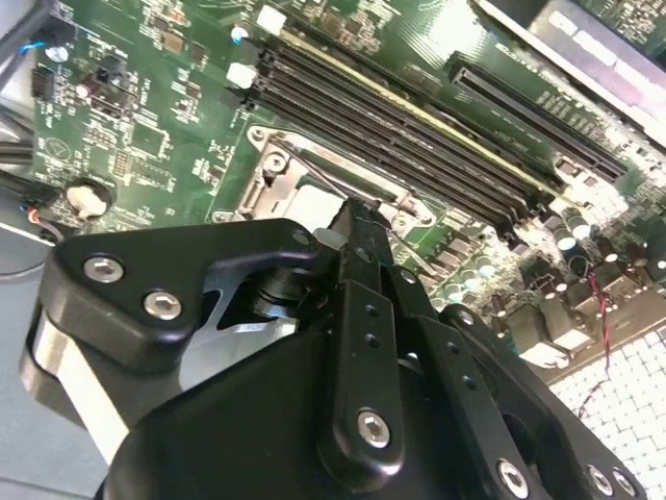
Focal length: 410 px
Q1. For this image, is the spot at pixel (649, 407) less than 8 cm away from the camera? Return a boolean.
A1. False

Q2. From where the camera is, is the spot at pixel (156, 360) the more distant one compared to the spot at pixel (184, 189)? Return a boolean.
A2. False

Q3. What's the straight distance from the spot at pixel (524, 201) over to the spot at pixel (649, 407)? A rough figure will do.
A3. 11 cm.

